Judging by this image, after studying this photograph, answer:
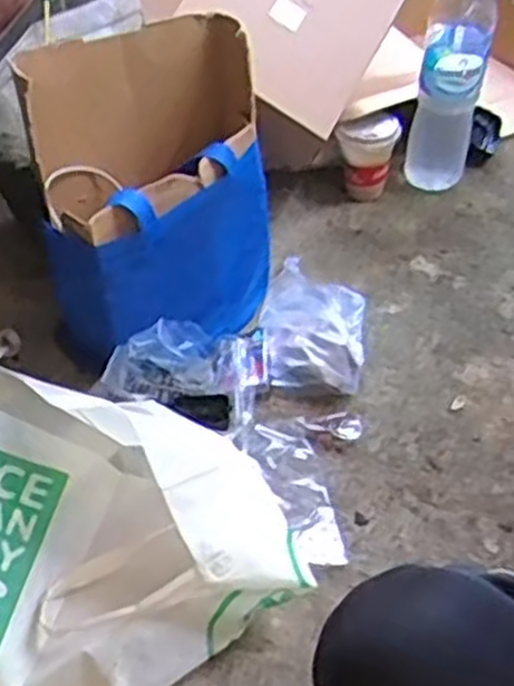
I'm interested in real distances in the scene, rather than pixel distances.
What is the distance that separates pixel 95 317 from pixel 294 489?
31.0 cm

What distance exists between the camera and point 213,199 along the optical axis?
3.250 ft

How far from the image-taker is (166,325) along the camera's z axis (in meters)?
1.024

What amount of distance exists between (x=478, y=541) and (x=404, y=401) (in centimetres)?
19.6

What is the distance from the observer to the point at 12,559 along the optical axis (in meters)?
0.859

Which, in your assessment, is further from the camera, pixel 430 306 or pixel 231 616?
pixel 430 306

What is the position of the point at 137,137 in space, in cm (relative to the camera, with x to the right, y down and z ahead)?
(-15.1, -25.8, 108.7)

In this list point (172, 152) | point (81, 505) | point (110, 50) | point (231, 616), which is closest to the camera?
point (231, 616)

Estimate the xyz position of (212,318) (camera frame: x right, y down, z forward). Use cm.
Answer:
(-5.5, -3.0, 105.4)

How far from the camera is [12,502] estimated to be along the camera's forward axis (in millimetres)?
887

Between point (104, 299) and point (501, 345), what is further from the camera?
point (501, 345)

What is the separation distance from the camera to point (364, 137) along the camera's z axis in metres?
1.259

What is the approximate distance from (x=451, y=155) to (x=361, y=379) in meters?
0.450

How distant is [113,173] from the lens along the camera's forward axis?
3.599 feet

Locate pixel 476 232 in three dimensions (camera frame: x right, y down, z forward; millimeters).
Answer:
(307, -155, 1264)

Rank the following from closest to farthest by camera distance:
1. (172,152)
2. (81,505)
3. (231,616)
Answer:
(231,616), (81,505), (172,152)

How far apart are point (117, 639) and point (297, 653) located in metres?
0.176

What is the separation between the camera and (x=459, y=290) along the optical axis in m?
1.181

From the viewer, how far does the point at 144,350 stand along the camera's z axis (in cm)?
101.5

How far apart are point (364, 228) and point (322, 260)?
0.342ft

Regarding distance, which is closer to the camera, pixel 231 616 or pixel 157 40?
pixel 231 616

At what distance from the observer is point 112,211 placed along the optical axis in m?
0.919

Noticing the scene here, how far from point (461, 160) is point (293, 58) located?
12.07 inches
